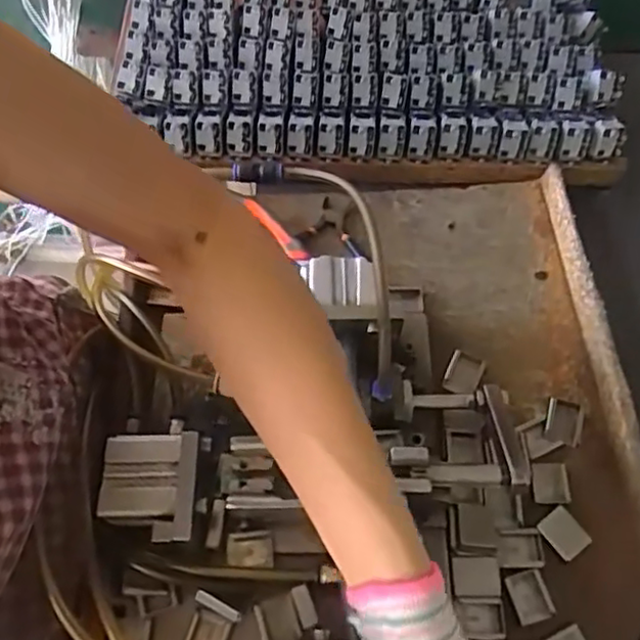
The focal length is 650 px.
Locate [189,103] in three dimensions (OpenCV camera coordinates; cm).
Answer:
(-12.3, -20.4, 61.2)

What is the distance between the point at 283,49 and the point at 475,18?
20.9 centimetres

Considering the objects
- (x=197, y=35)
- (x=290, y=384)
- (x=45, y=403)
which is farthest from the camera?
(x=197, y=35)

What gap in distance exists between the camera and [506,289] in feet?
1.890

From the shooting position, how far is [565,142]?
614 mm

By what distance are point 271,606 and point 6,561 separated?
0.176 metres

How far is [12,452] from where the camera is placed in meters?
0.357

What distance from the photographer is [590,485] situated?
0.494 m

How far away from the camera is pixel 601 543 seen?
46.3 cm

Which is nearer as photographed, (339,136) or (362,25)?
(339,136)

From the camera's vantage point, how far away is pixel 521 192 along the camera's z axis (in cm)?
62.9

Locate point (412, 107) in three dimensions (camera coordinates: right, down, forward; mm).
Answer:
(89, -204, 624)

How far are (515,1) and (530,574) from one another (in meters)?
0.582

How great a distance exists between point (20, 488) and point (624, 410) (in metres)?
0.424

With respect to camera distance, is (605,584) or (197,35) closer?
(605,584)

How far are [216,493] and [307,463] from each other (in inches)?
6.25

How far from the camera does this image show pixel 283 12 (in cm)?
66.4

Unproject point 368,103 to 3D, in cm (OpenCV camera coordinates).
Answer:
(4.6, -20.7, 62.1)

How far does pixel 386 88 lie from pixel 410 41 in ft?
0.254

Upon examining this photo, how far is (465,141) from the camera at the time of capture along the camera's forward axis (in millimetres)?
611

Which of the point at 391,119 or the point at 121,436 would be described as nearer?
the point at 121,436

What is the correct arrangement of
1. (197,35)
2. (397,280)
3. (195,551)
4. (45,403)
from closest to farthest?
(45,403)
(195,551)
(397,280)
(197,35)

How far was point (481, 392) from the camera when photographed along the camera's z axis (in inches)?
19.05
